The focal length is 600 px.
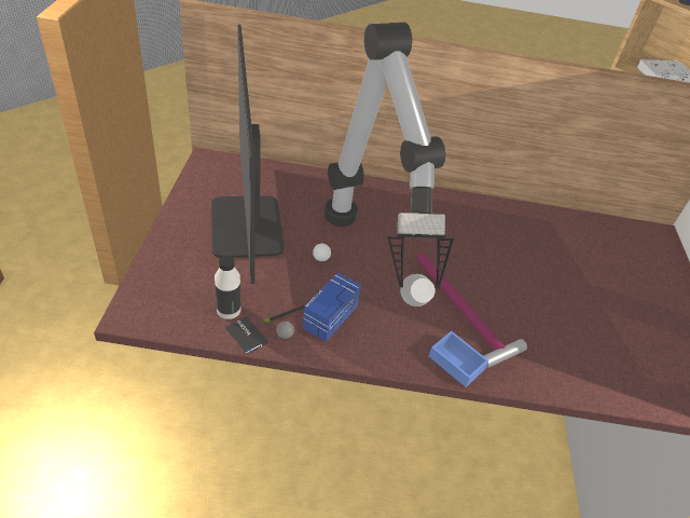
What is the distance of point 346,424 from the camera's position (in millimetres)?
2161

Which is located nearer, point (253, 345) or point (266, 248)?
point (253, 345)

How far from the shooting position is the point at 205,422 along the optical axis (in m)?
2.111

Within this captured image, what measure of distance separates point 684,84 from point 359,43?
2.589 feet

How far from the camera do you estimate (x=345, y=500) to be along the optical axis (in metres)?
1.964

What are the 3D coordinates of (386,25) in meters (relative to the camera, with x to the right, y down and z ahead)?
(0.077, -0.433, 1.110)

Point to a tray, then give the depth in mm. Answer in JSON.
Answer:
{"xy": [458, 358], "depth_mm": 1277}

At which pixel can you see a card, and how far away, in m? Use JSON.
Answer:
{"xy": [247, 335], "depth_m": 1.266}

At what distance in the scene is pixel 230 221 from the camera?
4.911 ft

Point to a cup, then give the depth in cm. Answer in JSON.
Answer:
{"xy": [417, 290], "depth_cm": 117.0}

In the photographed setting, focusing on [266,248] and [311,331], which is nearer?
[311,331]

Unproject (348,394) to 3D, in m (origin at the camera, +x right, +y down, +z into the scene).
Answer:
(0.014, 0.509, 2.252)

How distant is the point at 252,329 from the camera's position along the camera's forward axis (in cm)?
127.8

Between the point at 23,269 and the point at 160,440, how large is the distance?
3.371ft

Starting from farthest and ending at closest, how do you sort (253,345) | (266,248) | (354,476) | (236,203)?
(354,476) > (236,203) > (266,248) > (253,345)

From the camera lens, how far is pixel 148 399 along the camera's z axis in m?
2.151

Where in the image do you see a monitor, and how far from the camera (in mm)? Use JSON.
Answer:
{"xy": [233, 206], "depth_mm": 1539}

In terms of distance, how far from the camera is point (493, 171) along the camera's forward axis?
165.9cm

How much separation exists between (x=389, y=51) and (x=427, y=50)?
1.208 feet

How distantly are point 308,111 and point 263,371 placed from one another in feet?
3.571

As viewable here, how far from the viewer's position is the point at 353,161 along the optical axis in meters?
1.395
